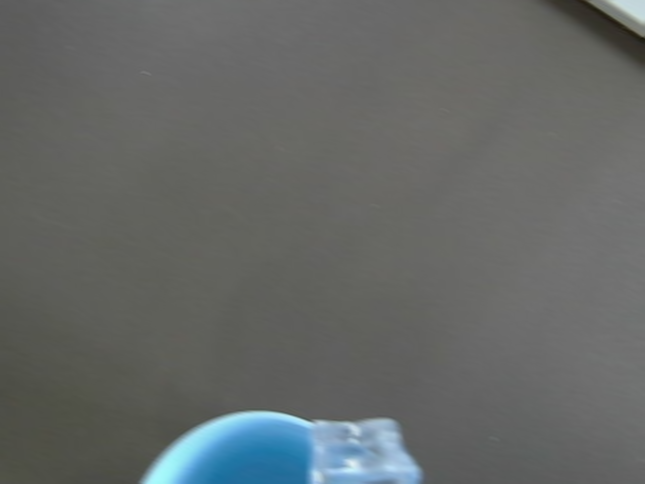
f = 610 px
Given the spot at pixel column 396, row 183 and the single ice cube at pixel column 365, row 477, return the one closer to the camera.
single ice cube at pixel column 365, row 477
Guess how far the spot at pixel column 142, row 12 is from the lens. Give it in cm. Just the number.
33.4
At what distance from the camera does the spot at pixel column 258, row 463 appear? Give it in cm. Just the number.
23.3
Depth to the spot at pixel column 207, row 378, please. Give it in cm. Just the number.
27.3
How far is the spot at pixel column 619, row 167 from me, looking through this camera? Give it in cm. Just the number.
32.0
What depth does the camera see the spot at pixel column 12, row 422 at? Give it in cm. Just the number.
26.2
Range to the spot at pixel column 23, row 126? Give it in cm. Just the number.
30.8
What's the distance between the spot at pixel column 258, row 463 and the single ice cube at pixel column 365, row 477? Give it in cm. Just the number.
10.1
